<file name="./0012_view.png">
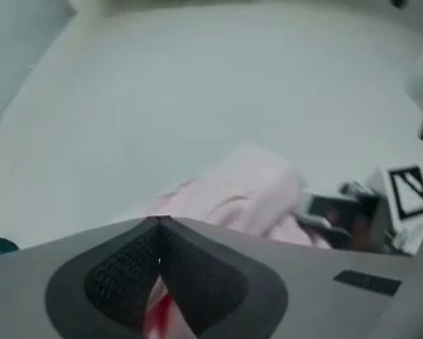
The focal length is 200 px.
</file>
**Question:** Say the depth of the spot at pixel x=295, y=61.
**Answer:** Approx. 1.09 m

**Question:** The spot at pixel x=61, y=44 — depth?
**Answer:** Approx. 1.28 m

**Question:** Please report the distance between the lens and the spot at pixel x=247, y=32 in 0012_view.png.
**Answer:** Approx. 1.21 m

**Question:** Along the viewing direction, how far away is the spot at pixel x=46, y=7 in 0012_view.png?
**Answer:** Approx. 0.98 m

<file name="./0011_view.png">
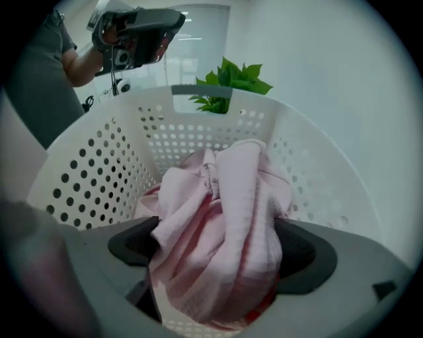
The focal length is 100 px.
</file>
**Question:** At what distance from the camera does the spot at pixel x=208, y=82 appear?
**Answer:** Approx. 0.29 m

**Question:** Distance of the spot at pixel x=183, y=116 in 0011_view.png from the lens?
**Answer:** Approx. 0.14 m

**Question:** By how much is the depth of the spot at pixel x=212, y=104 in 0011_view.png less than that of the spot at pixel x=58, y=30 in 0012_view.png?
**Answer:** 0.86 m

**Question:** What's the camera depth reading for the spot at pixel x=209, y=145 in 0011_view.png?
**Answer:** Approx. 0.14 m

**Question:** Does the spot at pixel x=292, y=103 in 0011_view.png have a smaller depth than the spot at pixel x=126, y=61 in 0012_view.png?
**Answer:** Yes

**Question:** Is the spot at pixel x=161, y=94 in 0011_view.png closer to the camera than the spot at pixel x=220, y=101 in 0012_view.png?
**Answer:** Yes

